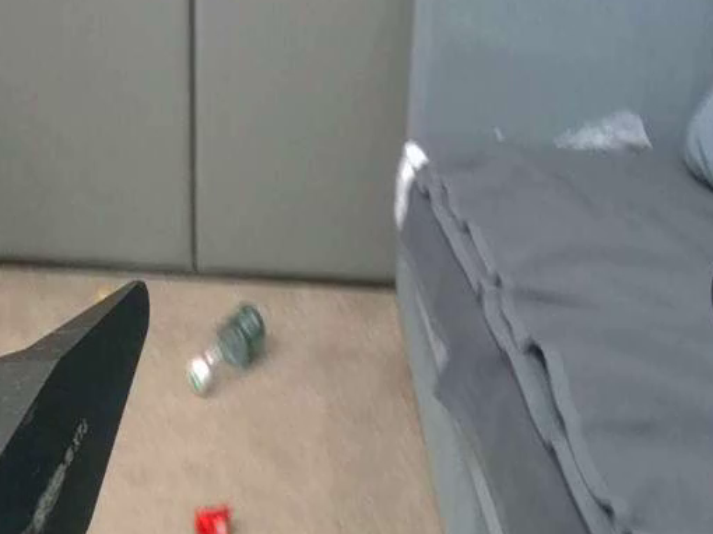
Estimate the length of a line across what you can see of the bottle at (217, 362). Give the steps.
True size ≈ 15.1 cm
Edge pixels: (193, 386), (262, 318)
Size in pixels = sqrt((262 - 193)^2 + (386 - 318)^2) = 97 px
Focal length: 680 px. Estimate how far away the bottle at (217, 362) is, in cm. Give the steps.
Distance from the camera = focal length * true size / size in pixels = 680 * 15.1 / 97 = 105.9 cm
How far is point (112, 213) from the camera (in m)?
1.326
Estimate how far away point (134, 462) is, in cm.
90.5
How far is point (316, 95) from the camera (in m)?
1.255
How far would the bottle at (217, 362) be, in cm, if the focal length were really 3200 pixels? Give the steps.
Distance from the camera = focal length * true size / size in pixels = 3200 * 15.1 / 97 = 498.1 cm
